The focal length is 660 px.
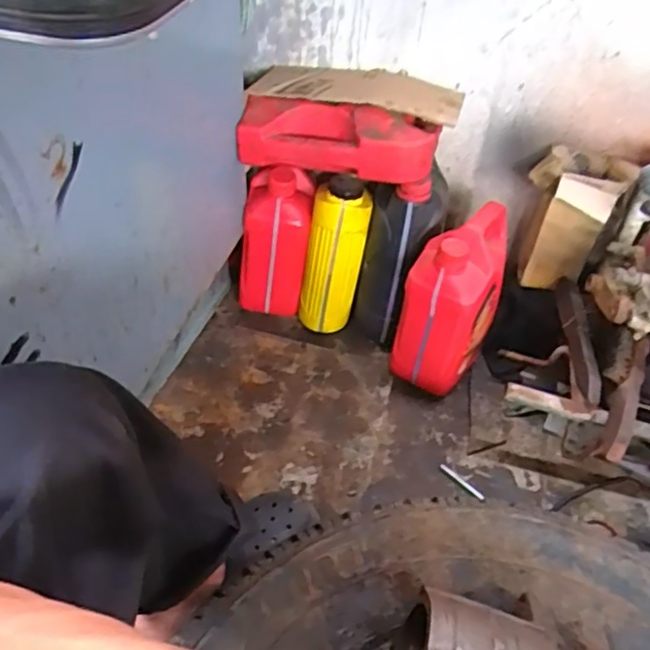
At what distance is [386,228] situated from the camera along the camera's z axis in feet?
3.39

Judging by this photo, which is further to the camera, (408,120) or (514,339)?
(514,339)

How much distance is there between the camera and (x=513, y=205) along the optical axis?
115.0 centimetres

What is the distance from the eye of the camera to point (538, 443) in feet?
3.42

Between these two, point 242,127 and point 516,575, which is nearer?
point 516,575

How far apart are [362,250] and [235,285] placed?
26.2 cm

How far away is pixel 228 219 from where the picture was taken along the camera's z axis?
102.4cm

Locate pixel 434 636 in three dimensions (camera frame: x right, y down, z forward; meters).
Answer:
(0.092, 0.262, 0.549)

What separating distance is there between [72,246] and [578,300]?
2.488 ft

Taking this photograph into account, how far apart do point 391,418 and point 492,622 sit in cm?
49.8

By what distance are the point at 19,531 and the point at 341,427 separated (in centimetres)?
71.4

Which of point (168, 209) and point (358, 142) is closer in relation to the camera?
point (168, 209)

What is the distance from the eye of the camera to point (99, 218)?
650mm

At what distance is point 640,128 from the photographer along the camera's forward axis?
1.00 m

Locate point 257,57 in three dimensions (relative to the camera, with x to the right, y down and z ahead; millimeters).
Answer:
(-113, -449, 1110)

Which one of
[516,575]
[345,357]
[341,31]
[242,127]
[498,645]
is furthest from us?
[345,357]

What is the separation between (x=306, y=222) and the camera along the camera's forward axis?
1065mm

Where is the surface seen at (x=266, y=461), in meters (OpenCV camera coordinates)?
(-0.088, 0.206, 0.988)

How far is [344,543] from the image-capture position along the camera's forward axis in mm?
705

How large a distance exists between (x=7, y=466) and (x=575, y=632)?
0.59m

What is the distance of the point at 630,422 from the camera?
880 mm

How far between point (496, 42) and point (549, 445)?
614mm

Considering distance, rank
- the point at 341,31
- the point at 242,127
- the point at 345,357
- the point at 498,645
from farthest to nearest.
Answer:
1. the point at 345,357
2. the point at 341,31
3. the point at 242,127
4. the point at 498,645
